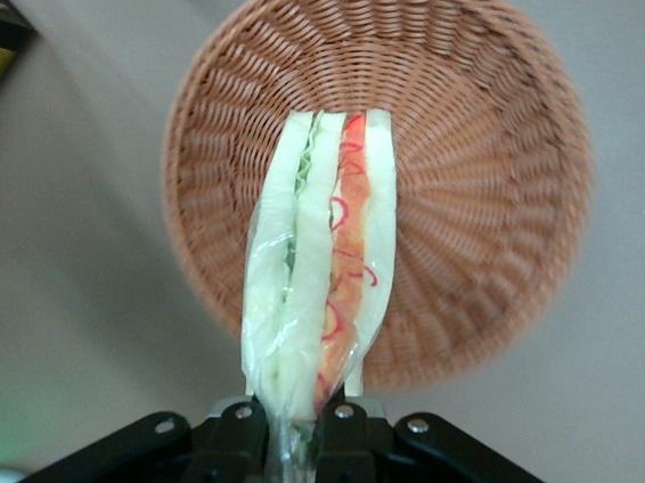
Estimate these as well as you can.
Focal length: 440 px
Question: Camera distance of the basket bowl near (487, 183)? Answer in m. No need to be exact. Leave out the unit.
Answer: 0.32

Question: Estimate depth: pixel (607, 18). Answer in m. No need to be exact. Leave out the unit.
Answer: 0.29

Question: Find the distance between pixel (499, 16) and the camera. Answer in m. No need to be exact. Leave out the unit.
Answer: 0.26

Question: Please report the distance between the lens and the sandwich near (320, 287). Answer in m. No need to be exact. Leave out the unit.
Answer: 0.14

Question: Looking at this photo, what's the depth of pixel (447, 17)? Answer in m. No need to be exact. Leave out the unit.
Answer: 0.28

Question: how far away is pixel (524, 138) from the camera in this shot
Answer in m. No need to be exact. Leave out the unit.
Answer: 0.29

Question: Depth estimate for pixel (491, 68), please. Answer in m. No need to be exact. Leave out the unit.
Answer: 0.29

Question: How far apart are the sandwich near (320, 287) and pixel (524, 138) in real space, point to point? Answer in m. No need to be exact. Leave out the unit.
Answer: 0.22

